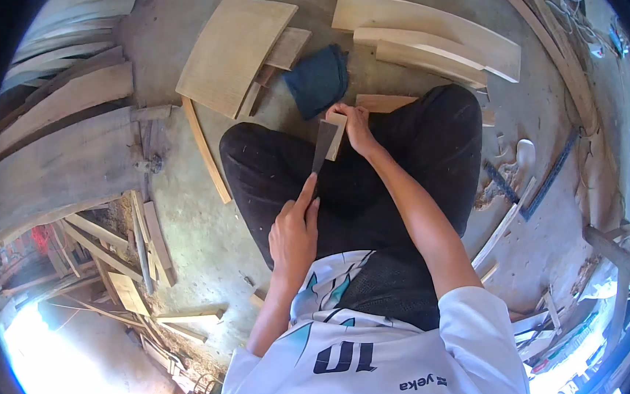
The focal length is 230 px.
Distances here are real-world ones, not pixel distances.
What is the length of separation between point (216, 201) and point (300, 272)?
0.49 metres

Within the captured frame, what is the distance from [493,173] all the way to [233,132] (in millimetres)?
701

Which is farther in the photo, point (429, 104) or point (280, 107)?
point (280, 107)

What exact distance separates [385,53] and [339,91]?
0.16 metres

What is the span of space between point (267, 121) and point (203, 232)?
1.504ft

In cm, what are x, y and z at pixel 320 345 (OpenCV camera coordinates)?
(0.5, 22.1, 28.7)

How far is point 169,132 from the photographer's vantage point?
2.163 ft

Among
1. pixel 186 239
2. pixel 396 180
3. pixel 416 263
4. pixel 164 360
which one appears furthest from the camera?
pixel 164 360

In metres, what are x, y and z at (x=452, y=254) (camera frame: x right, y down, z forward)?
(0.177, 0.073, 0.247)

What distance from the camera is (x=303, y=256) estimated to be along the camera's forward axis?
13.15 inches

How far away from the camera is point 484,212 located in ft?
1.75

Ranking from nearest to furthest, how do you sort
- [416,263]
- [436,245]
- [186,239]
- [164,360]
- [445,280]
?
1. [445,280]
2. [436,245]
3. [416,263]
4. [186,239]
5. [164,360]

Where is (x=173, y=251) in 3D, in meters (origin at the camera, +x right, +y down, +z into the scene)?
(-0.623, 0.228, 0.830)

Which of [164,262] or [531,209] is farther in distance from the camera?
[164,262]

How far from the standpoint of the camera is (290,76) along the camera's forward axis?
53.5cm

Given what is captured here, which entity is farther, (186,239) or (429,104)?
(186,239)

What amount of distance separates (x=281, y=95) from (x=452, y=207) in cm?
49.4

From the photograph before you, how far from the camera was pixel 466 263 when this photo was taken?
23.8cm

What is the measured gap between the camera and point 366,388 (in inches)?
6.87

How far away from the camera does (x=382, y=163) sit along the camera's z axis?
1.266 ft

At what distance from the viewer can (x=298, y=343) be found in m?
0.30

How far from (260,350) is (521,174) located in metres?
0.83

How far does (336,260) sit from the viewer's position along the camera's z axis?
1.302 ft
